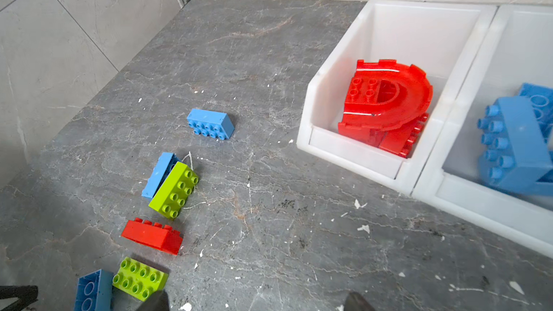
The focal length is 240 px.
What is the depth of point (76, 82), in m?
0.586
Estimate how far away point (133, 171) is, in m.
0.383
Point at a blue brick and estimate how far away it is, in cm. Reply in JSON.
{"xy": [167, 161], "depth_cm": 32.5}
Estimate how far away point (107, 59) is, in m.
0.623
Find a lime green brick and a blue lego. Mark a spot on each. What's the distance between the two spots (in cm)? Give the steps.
Lime green brick: at (138, 278), depth ≈ 27.6 cm
Blue lego: at (212, 124), depth ≈ 34.0 cm
Gap across the image ≈ 18.9 cm
Depth gap = 34.0 - 27.6 = 6.4 cm
Distance = √(gap across the image² + depth gap²) = √(18.9² + 6.4²) = 20.0 cm
